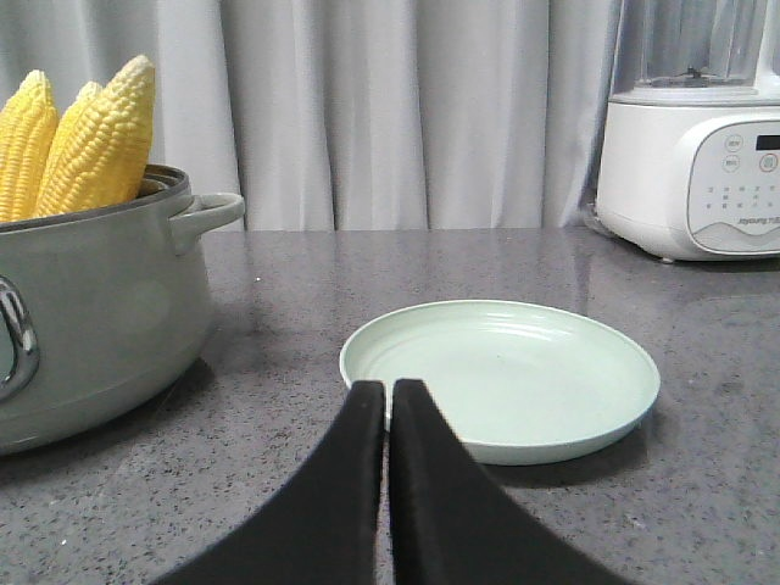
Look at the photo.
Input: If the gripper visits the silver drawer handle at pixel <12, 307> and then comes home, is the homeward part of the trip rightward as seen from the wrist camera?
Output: Yes.
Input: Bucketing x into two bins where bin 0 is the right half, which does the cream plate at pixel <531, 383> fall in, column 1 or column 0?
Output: Column 0.
